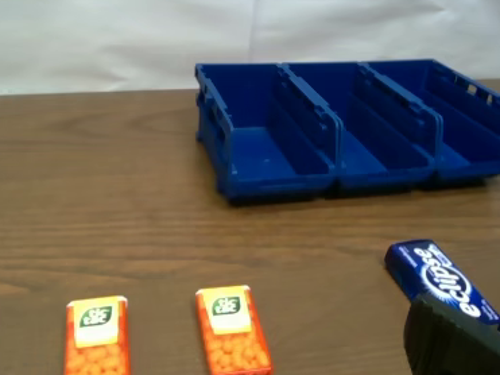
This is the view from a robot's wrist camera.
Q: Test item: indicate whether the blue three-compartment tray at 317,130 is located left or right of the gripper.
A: Right
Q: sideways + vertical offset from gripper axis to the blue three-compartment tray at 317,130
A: Right 4.0 in, then down 3.2 in
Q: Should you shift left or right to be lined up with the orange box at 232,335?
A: Right
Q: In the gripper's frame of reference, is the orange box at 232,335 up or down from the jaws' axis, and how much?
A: Down 5.7 in
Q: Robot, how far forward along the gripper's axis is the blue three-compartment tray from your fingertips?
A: 12.1 in
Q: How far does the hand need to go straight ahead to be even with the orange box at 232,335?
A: 4.9 in
